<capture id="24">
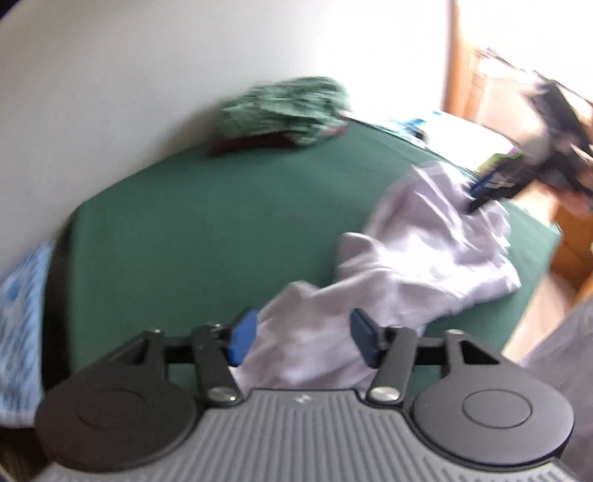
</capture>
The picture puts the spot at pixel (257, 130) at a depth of 23.2 in.
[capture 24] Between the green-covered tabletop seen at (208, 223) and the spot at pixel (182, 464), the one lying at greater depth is the green-covered tabletop seen at (208, 223).
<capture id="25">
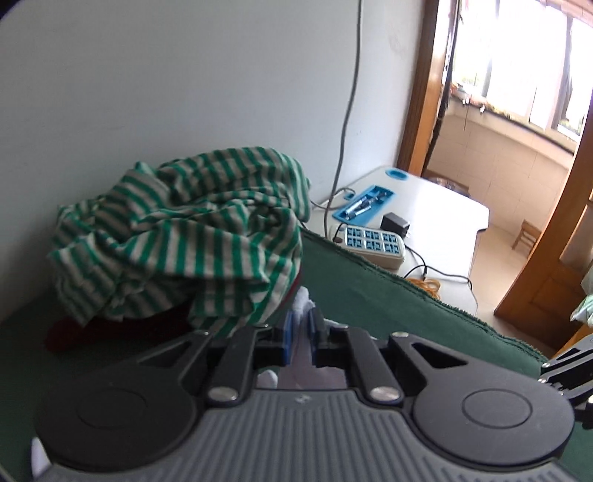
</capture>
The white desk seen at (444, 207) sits 32.9 in from the camera.
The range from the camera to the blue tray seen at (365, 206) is 30.6 in.
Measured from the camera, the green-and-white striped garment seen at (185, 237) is 10.2 in away.
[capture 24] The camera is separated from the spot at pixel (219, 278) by 13.2 in.
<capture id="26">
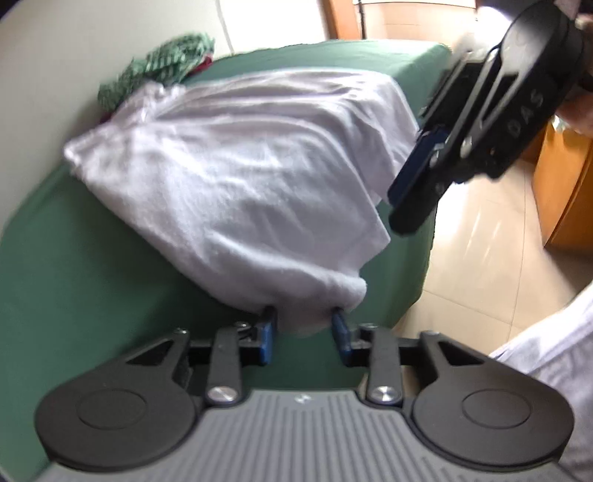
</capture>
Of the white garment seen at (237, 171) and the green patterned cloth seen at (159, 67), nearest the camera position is the white garment.
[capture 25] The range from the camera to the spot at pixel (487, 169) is 75.9 in.
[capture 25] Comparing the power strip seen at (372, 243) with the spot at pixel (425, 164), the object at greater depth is the spot at pixel (425, 164).
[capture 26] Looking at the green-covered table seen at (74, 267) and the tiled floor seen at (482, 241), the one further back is the tiled floor.
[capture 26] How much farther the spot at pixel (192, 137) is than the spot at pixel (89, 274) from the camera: 2.4 in.
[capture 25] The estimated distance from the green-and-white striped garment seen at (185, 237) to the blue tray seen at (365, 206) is 23.9 in.
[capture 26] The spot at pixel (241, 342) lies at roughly 3.6 in from the camera.
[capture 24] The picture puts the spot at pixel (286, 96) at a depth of 22.8 in.
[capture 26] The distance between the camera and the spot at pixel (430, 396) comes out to 2.1 in.
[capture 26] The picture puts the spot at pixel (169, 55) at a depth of 20.5 in.
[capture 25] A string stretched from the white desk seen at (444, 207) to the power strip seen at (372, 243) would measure 17.3 in.
